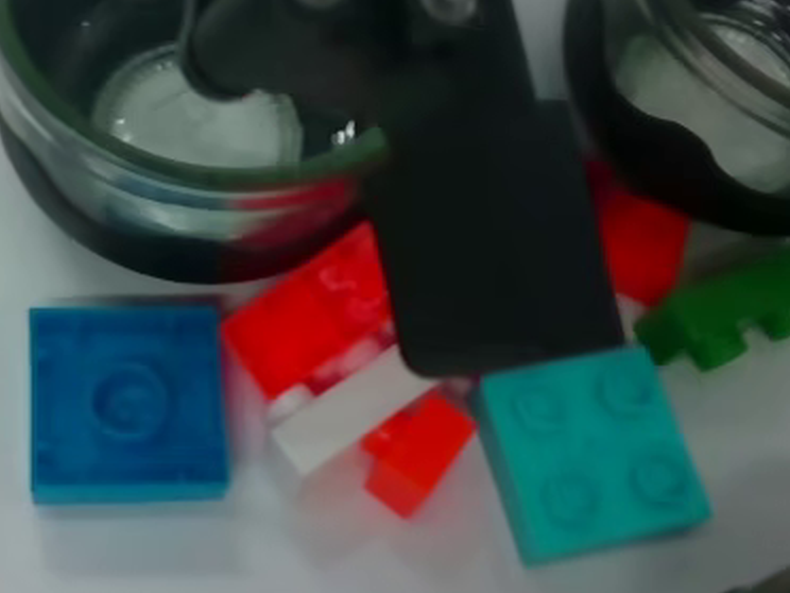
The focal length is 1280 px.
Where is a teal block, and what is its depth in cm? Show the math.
Pixel: (587, 451)
Edges: (493, 475), (681, 431)
Span in pixels = sqrt((681 - 493)^2 + (475 - 431)^2) = 193 px
True span ≈ 3.2 cm
Depth = focal length * true span / span in pixels = 1280 * 3.2 / 193 = 21.2 cm
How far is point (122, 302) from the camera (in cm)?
22.6
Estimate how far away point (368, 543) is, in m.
0.212
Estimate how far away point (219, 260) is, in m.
0.213
